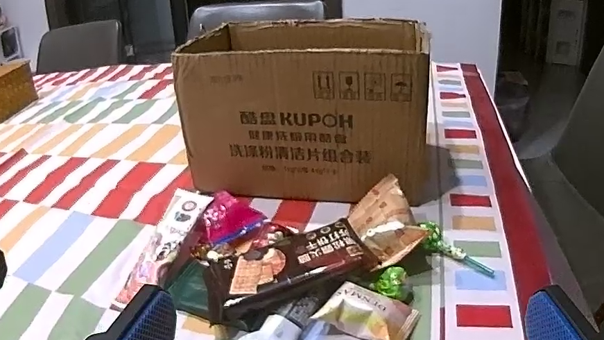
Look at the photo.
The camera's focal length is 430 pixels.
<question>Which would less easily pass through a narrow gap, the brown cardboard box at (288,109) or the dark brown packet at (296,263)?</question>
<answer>the brown cardboard box</answer>
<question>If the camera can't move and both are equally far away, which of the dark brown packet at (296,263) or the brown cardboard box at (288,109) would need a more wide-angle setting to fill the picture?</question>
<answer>the brown cardboard box</answer>
